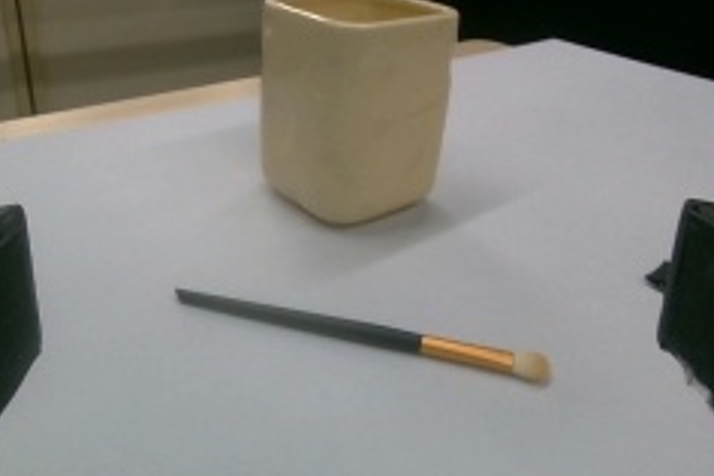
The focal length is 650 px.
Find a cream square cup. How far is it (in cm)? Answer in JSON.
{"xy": [357, 40], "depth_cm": 29.8}
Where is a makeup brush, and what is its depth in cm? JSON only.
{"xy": [525, 366], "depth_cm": 24.9}
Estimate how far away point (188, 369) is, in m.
0.247
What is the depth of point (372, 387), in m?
0.241
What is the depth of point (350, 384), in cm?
24.3
